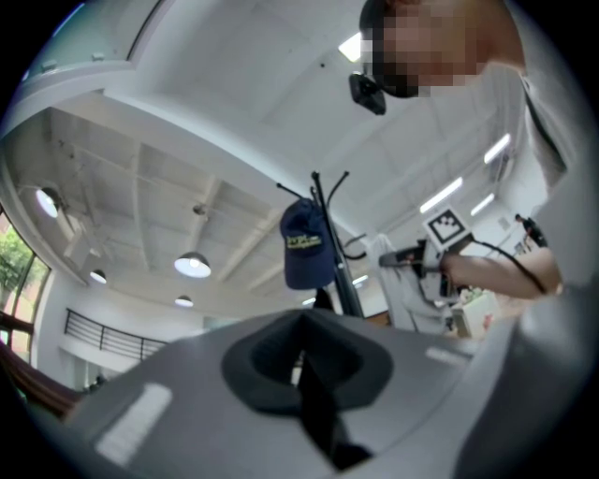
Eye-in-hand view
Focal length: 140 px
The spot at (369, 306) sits 16.1 ft from the camera.
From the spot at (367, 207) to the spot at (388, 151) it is 4.6 ft.
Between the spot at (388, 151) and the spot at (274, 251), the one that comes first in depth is the spot at (388, 151).
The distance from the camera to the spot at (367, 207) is 10.7 ft.
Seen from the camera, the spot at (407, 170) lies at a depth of 8.2 ft.
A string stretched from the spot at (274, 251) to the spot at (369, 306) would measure 13.8 ft.
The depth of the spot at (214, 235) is 10.3 ft.
